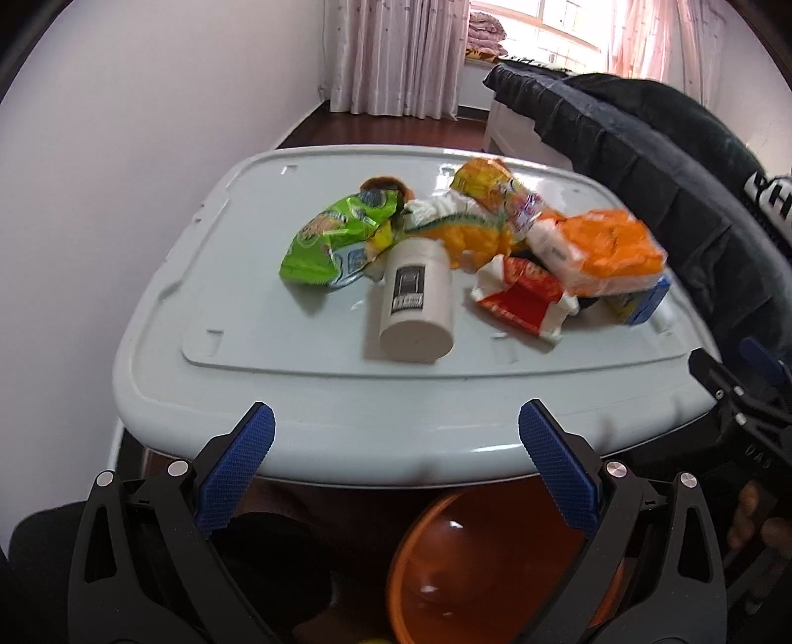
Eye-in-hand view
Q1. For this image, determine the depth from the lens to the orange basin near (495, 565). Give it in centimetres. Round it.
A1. about 32 cm

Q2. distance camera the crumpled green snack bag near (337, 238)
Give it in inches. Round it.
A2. about 9 in

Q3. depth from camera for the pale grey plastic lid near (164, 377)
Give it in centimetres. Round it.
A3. about 18 cm

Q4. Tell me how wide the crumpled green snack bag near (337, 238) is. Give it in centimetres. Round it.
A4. about 6 cm

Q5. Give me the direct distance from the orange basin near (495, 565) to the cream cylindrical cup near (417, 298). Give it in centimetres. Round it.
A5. about 41 cm

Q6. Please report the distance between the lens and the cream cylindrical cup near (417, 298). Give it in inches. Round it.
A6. about 7 in

